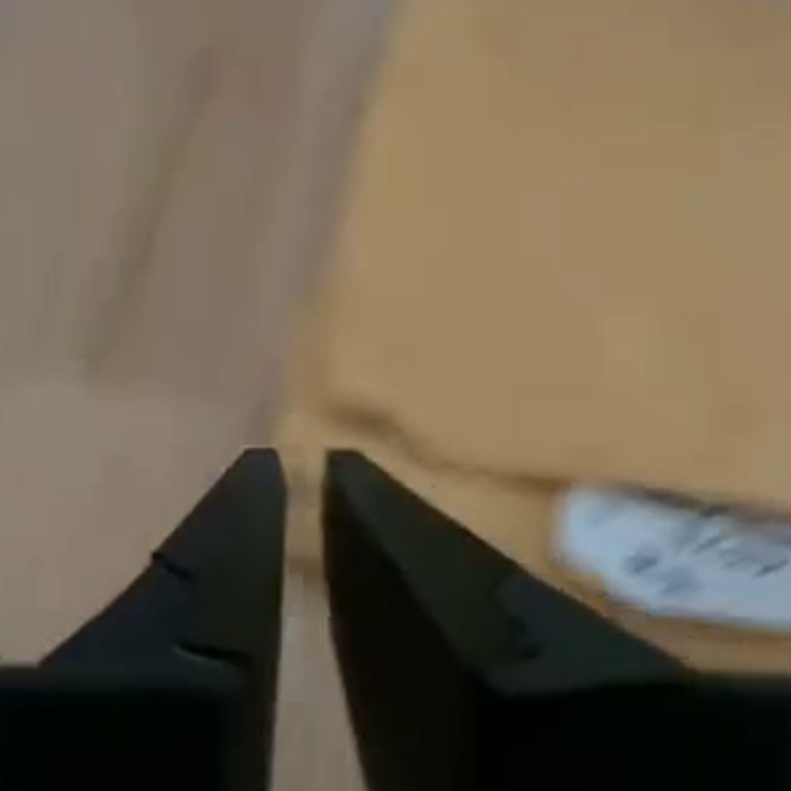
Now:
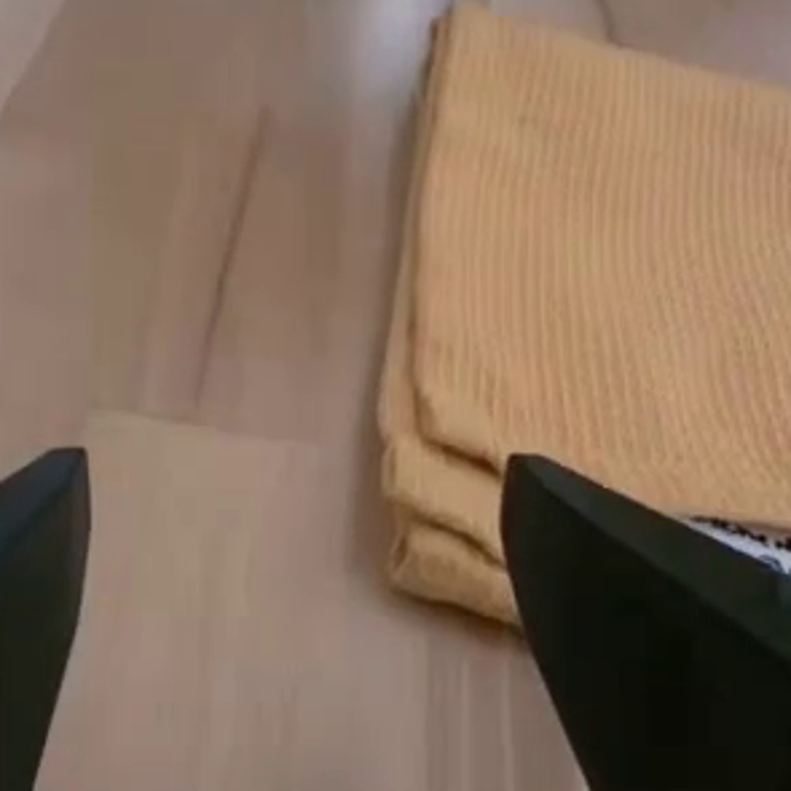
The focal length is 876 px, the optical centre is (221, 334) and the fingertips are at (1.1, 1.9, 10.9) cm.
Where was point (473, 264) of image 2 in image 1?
[412, 209]
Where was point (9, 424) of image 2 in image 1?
out of view
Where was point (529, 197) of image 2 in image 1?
[486, 129]
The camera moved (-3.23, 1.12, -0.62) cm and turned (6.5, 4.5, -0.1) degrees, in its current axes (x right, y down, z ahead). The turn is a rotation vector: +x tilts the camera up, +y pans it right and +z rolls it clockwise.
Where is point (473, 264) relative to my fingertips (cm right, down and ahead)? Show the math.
Same point in image 1: (412, 209)
Lens distortion: small
Corrected for the turn = (412, 209) rotated by (-6.5, -4.5, 0.1) degrees = (340, 311)
Shift in x = 340 − 473 = -133 px
Pixels from centre = 340 − 221 = 119 px
Depth = (focal length × move right − pixels from centre × move ahead) / shift = (876 × (-3.23) − 119 × (-0.62)) / (-133) = (-2829.48 − (-73.78)) / (-133) = -2755.7 / (-133) = 20.7 cm
Right of the camera = (x − centre x) × depth / focal length = (473 − 221) × 20.7 / 876 = 6.0 cm
Down from the camera = (y − centre y) × depth / focal length = (264 − 334) × 20.7 / 876 = -1.7 cm
Offset = (right, down, depth) − fingertips = (6.0, -1.7, 20.7) − (1.1, 1.9, 10.9) = (4.9, -3.6, 9.8) cm
Between the fingers? no
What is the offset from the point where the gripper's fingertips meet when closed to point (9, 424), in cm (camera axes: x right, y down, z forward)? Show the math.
Same point in image 1: out of view, so can't triangulate
Depth by eye ≈ 16.8 cm
Right of the camera = (x − centre x) × depth / focal length = (9 − 221) × 16.8 / 876 = -4.1 cm
Down from the camera = (y − centre y) × depth / focal length = (424 − 334) × 16.8 / 876 = 1.7 cm
Offset = (right, down, depth) − fingertips = (-4.1, 1.7, 16.8) − (1.1, 1.9, 10.9) = (-5.2, -0.2, 5.9) cm
Between the fingers? no
